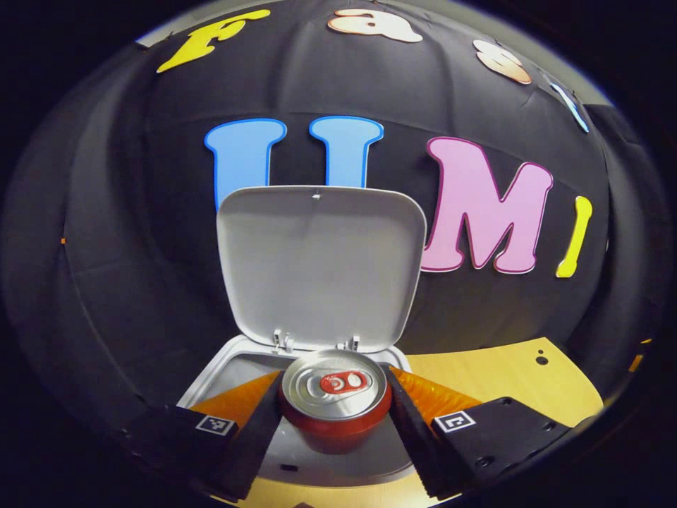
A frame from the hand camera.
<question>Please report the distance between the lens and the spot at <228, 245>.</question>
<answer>0.204 m</answer>
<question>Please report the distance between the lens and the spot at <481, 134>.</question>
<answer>0.331 m</answer>
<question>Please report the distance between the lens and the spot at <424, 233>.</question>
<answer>0.195 m</answer>
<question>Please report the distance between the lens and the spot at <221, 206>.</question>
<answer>0.185 m</answer>
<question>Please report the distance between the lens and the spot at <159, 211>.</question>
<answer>0.387 m</answer>
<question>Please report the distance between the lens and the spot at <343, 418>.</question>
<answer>0.077 m</answer>
